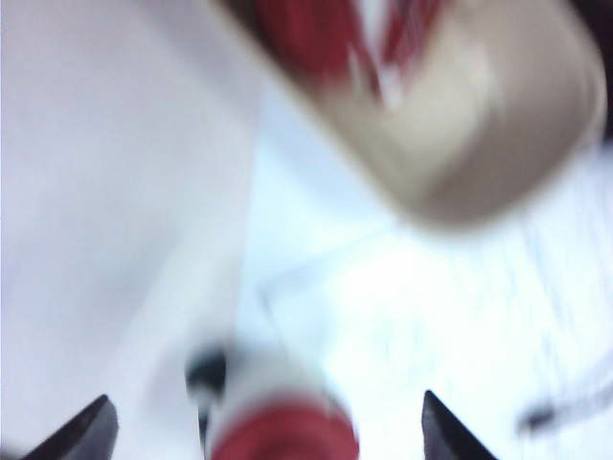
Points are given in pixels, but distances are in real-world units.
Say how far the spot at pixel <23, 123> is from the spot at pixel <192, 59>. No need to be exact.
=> The distance is about 81 mm.
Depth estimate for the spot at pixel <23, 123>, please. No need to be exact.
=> 197 mm, roughly.
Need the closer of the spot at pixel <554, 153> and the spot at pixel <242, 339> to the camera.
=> Closer: the spot at pixel <554, 153>
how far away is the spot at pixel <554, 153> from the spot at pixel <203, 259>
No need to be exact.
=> About 174 mm, straight-line.
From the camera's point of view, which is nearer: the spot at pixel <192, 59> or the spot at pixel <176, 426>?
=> Should be the spot at pixel <192, 59>.
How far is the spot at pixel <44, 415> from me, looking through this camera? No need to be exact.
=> The depth is 227 mm.
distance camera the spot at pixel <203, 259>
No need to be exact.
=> 224 mm, roughly.
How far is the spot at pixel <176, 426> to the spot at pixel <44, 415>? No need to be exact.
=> It's about 67 mm.
